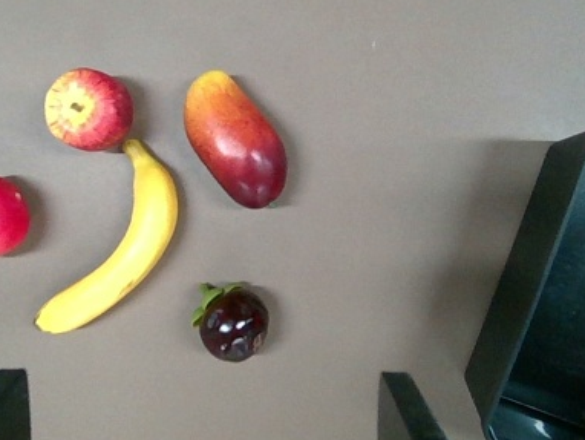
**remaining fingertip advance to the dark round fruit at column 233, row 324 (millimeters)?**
313 mm

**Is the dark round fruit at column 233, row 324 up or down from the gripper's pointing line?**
Down

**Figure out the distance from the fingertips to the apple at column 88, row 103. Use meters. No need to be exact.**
0.36 m

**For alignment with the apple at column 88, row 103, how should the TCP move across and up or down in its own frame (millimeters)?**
115 mm left; 95 mm up

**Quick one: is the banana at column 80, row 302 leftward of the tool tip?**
Yes

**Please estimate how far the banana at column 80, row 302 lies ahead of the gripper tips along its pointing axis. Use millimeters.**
345 mm

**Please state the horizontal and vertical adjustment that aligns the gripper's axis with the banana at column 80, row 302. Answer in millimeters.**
130 mm left; 76 mm down

